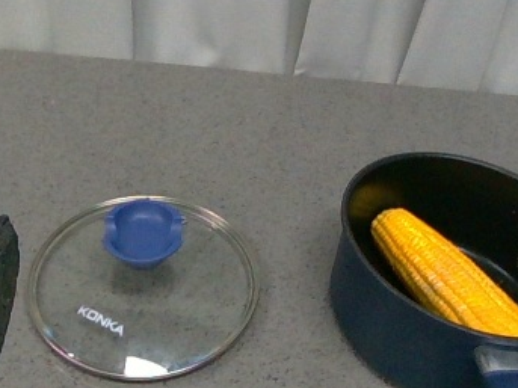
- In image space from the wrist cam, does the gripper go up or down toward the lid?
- down
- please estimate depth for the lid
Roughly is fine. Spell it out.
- forty-five centimetres
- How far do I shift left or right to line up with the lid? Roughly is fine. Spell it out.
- left six centimetres
